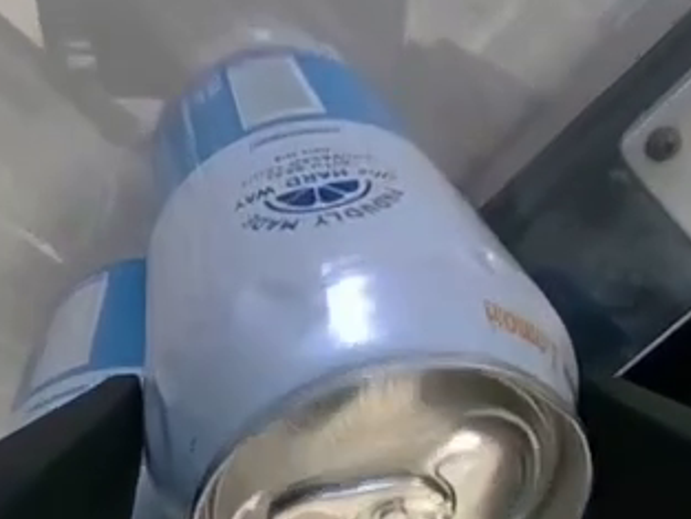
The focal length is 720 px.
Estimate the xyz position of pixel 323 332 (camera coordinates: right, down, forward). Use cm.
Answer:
(-0.3, 0.9, 8.4)

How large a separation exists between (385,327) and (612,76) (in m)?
0.162

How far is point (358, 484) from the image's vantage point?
90 millimetres

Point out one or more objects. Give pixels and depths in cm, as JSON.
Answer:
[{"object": "pale blue soda can", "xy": [341, 303], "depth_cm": 8.7}]

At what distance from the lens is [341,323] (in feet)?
0.279

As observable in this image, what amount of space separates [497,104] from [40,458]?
0.172 metres

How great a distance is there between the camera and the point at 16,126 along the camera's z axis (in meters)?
0.190

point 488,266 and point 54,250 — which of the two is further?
point 54,250

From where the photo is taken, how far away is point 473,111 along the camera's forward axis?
0.698 ft

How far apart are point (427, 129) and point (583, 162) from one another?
44 mm

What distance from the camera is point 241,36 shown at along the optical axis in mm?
191

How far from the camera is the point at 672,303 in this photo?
0.154m

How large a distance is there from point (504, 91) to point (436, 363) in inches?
5.81

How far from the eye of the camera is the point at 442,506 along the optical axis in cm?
9.6

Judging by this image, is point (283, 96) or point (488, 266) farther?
point (283, 96)

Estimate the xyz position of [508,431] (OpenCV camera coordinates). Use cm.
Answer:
(2.1, 2.2, 9.3)

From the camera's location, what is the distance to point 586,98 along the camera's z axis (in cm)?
21.7

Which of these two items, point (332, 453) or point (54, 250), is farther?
point (54, 250)
